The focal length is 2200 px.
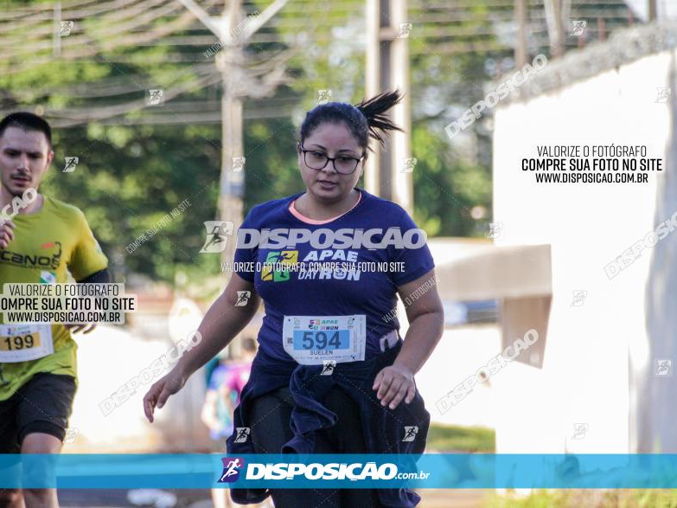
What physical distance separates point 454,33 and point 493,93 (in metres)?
15.6

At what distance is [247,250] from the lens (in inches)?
289

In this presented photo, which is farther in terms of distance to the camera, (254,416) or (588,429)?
(588,429)

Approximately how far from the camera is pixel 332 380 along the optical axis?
6957 mm

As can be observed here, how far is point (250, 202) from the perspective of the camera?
3583 cm

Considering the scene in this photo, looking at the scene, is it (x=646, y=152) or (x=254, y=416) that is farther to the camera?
(x=646, y=152)

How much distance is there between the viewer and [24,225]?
28.3ft

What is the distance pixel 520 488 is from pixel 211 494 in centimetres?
819

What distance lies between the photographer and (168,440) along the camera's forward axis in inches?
1050

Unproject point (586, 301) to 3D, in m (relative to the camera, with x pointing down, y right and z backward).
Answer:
(0.25, 1.30, -11.55)

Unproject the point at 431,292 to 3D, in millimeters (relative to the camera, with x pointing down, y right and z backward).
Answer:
(126, 300, -7139)

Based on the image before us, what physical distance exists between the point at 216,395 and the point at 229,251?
9.15 meters

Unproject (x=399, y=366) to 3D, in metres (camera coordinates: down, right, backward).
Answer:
(0.35, 0.19, -6.78)

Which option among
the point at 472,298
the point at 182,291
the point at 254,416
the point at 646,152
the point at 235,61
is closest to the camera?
the point at 254,416

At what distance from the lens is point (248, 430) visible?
279 inches

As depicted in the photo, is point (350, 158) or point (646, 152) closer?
point (350, 158)

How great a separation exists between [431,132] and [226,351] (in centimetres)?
471

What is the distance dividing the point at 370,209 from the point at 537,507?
4465mm

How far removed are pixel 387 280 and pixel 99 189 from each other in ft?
55.5

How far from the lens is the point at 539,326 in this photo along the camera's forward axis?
13.2 m

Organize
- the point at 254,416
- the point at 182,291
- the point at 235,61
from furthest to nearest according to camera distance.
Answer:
the point at 182,291 → the point at 235,61 → the point at 254,416

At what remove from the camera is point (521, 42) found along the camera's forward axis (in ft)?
44.2

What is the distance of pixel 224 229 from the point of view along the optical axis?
1096cm
